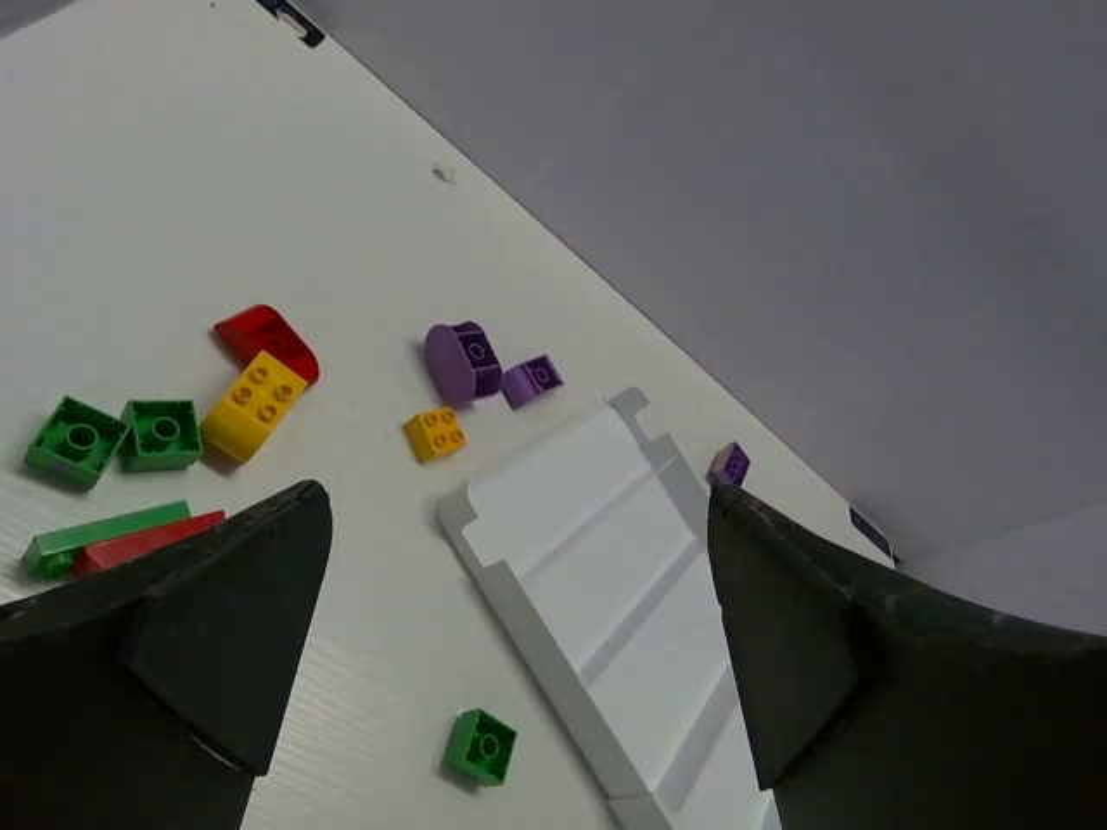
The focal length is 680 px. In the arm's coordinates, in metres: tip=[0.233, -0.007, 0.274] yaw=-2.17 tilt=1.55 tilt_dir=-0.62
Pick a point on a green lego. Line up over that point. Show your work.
Green lego: at (78, 441)
Where the gripper would land: (140, 718)
Error right in the image: about -0.073 m
Error up in the image: about 0.112 m
Image right, in the arm's axes = (cos(yaw), sin(yaw)) = (cos(-2.17), sin(-2.17)) = (-0.564, -0.826)
Image up, in the arm's axes = (-sin(yaw), cos(yaw)) = (0.826, -0.564)
Move = error right * image right + error up * image up = -0.073 * (-0.564, -0.826) + 0.112 * (0.826, -0.564) = (0.134, -0.003) m
New position = tip + move = (0.233, -0.007) + (0.134, -0.003) = (0.367, -0.010) m
Distance to move = sqrt(0.134^2 + (-0.003)^2) = 0.134 m
Lined up before moving (within 0.02 m)? 0.134 >= 0.02, so no
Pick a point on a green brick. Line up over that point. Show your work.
Green brick: at (163, 441)
Where the gripper would land: (140, 718)
Error right in the image: about -0.039 m (as if seen from straight overhead; perspective puts the point's pixel right of the landing spot)
Error up in the image: about 0.124 m
Image right, in the arm's axes = (cos(yaw), sin(yaw)) = (cos(-2.17), sin(-2.17)) = (-0.564, -0.826)
Image up, in the arm's axes = (-sin(yaw), cos(yaw)) = (0.826, -0.564)
Move = error right * image right + error up * image up = -0.039 * (-0.564, -0.826) + 0.124 * (0.826, -0.564) = (0.124, -0.038) m
New position = tip + move = (0.233, -0.007) + (0.124, -0.038) = (0.357, -0.045) m
Distance to move = sqrt(0.124^2 + (-0.038)^2) = 0.130 m
Lined up before moving (within 0.02 m)? 0.130 >= 0.02, so no
